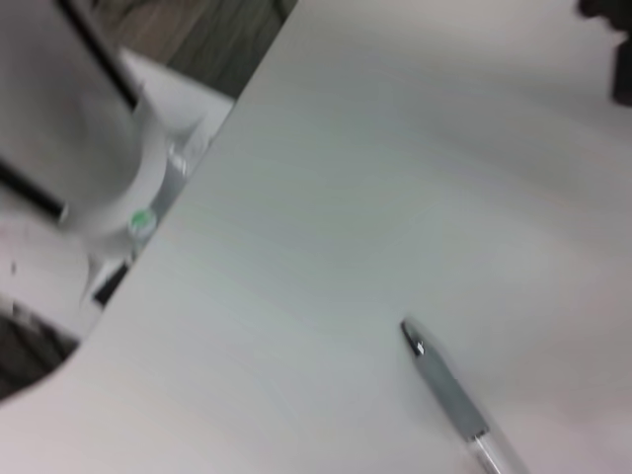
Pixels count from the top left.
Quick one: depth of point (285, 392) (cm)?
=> Its depth is about 26.1 cm.
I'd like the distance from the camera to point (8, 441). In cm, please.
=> Close to 25.9 cm.
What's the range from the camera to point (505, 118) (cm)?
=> 29.6 cm.
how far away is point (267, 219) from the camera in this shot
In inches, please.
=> Looks like 11.2 in.
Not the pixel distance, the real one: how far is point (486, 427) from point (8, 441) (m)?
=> 0.203 m or so.
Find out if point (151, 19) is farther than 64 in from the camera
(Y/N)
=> N
